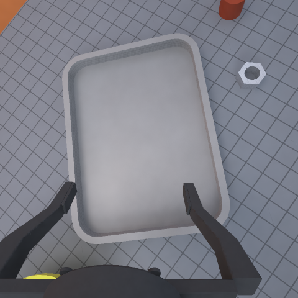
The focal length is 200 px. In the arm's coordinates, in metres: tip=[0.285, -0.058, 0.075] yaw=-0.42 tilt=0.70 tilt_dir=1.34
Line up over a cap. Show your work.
Cap: pixel (230, 9)
Going straight down, the gripper lands at: (146, 184)
Error right in the image ≈ 0.098 m
Error up in the image ≈ 0.204 m
Image right, in the arm's axes = (cos(yaw), sin(yaw)) = (cos(-0.42), sin(-0.42)) = (0.913, -0.408)
Image up, in the arm's axes = (-sin(yaw), cos(yaw)) = (0.408, 0.913)
Move = error right × image right + error up × image up = 0.098 × (0.913, -0.408) + 0.204 × (0.408, 0.913) = (0.173, 0.146) m
New position = tip + move = (0.285, -0.058) + (0.173, 0.146) = (0.458, 0.088) m
Distance to move = √(0.173² + 0.146²) = 0.226 m
Already lined up (within 0.02 m)? 0.226 ≥ 0.02, so no
